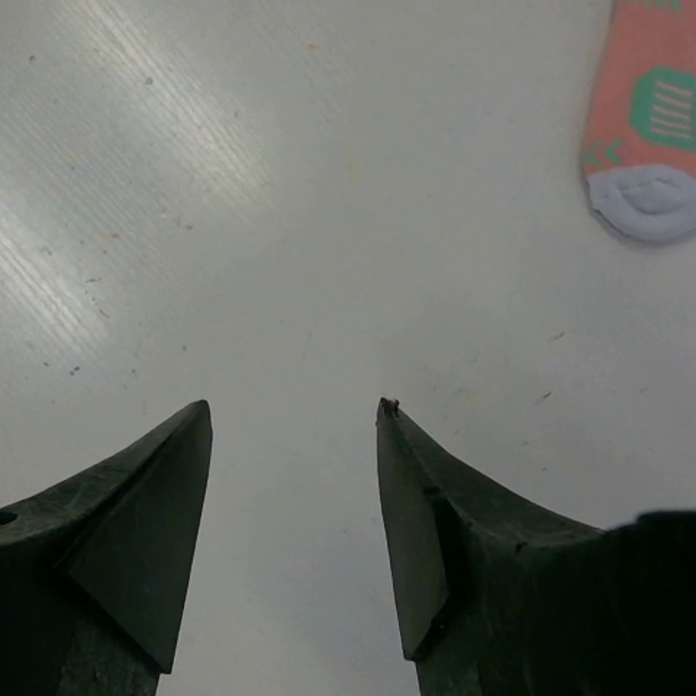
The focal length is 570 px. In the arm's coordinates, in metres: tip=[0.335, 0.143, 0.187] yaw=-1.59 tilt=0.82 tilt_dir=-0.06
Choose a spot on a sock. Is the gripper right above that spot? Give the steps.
Sock: pixel (672, 141)
Going straight down, the gripper lands at: (291, 359)
Offset right in the image ≈ 0.201 m
Offset up in the image ≈ 0.117 m
Image right, in the arm's axes = (cos(yaw), sin(yaw)) = (cos(-1.59), sin(-1.59)) = (-0.019, -1.000)
Image up, in the arm's axes = (-sin(yaw), cos(yaw)) = (1.000, -0.019)
Move = offset right * image right + offset up * image up = 0.201 * (-0.019, -1.000) + 0.117 * (1.000, -0.019) = (0.113, -0.203) m
Target = tip + move = (0.335, 0.143) + (0.113, -0.203) = (0.448, -0.060) m
Length of the move = sqrt(0.113^2 + (-0.203)^2) = 0.232 m
Lined up (within 0.02 m)? 0.232 >= 0.02, so no
